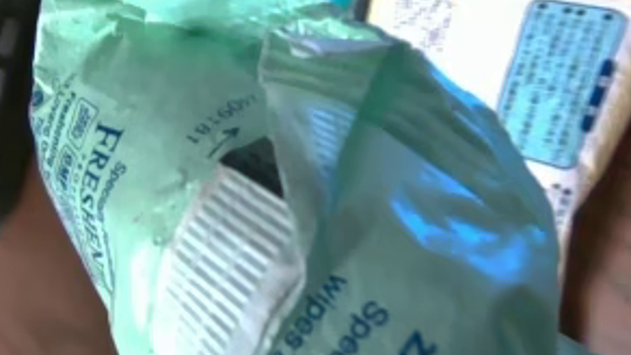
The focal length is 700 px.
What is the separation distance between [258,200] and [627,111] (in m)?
0.239

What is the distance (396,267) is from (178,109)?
31 millimetres

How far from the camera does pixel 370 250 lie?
6.8 centimetres

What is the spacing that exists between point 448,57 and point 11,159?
337 millimetres

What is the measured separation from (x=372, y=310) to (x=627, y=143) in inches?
10.32

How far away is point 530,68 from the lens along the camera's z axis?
27.7 centimetres

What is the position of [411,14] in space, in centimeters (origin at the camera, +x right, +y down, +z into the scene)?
(4.0, -7.1, 31.3)

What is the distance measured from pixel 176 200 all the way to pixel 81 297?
442 mm

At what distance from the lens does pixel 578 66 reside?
269 millimetres

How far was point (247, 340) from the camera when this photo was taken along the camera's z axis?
64mm

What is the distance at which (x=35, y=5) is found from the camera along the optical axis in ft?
1.461

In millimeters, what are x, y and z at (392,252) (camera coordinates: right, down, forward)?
(7, 7, 69)

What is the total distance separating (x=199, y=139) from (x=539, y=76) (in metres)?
0.223

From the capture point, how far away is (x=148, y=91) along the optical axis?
3.28 inches

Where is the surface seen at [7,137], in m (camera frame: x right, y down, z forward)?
(-0.221, -0.028, 0.476)

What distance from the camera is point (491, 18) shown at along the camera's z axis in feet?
0.944

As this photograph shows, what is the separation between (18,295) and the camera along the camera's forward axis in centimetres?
52.1

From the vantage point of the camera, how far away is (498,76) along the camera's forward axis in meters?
0.285
